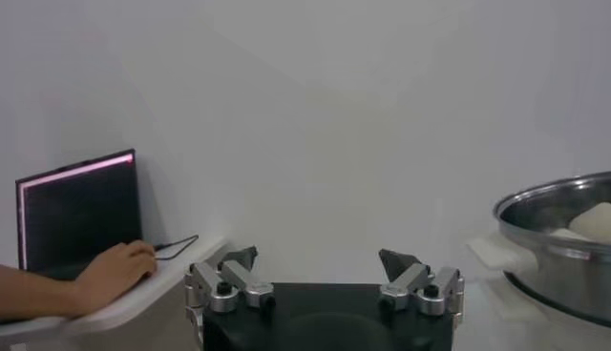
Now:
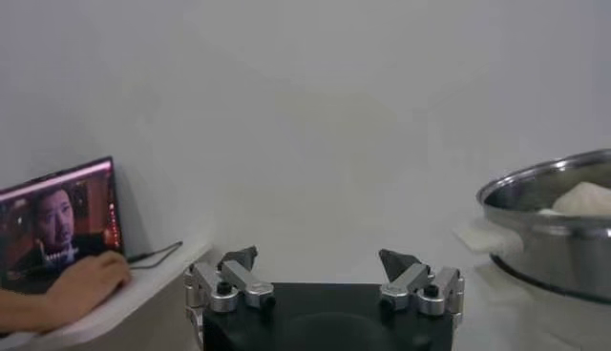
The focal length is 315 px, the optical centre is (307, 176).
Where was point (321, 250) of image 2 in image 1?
[333, 251]
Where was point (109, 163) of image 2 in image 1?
[131, 156]
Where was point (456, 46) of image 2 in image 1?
[480, 56]
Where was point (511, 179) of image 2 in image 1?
[528, 194]
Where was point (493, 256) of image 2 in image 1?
[506, 272]
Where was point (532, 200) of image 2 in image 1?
[549, 218]
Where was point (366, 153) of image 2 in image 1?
[383, 158]
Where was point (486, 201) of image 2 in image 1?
[502, 216]
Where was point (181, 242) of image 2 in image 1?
[197, 236]
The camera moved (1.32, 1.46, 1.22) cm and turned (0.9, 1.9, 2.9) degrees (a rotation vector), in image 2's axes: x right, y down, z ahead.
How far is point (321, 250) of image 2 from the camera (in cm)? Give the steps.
Match in image 1: (333, 251)
Lens distortion: small
Without the rotation = (333, 251) rotated by (-0.9, -1.9, -2.9) degrees = (326, 255)
Disparity in x = 326 - 321 = 5 px, too small to triangulate
Estimated depth ~ 67.8 cm
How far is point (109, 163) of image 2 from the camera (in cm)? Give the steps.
Match in image 1: (131, 156)
Lens distortion: small
Without the rotation = (131, 156) rotated by (-0.9, -1.9, -2.9) degrees = (116, 170)
Disparity in x = 116 - 109 = 7 px, too small to triangulate
Estimated depth ~ 70.8 cm
